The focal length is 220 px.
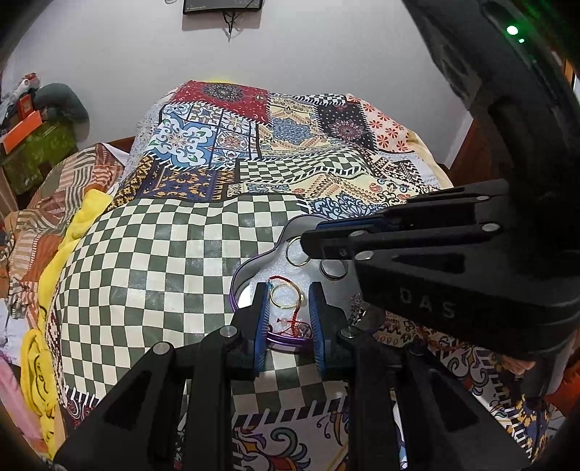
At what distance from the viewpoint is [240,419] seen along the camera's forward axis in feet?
0.321

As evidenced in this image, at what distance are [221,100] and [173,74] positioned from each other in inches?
33.41

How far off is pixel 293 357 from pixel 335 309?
0.210ft

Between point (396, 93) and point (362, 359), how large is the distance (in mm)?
1691

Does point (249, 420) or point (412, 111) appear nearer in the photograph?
point (249, 420)

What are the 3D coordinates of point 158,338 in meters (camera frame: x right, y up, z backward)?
(-0.085, -0.067, -0.113)

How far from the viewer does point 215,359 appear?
62mm

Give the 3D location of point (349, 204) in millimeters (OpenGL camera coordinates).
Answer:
(64, 32, -235)

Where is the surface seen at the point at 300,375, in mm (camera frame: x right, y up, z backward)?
(6, -94, -126)

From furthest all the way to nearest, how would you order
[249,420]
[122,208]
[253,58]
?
[253,58], [122,208], [249,420]

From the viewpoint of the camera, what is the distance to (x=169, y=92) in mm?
434

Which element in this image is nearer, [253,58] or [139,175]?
[139,175]

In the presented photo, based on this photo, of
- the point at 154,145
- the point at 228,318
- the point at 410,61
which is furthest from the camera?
the point at 410,61

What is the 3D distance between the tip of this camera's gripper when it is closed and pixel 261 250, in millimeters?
60

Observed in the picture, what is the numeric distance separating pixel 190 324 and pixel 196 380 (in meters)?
0.092

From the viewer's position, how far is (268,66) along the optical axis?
0.980 meters

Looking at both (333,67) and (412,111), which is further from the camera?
(412,111)

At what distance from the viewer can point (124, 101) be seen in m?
0.856

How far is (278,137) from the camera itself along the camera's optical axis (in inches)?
17.72

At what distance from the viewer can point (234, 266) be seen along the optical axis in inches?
6.62

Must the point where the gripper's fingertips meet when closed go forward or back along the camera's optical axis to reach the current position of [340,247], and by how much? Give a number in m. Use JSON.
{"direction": "back", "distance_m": 0.018}

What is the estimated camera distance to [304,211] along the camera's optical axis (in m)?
0.208

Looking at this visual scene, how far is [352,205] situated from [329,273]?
10.5 centimetres

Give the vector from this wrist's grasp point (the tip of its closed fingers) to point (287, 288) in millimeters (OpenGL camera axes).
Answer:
(-2, -2, -15)

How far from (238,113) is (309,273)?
0.432 meters

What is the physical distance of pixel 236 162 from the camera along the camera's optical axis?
0.337m

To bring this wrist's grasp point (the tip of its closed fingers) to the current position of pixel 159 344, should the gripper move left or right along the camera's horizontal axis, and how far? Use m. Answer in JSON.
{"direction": "left", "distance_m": 0.049}
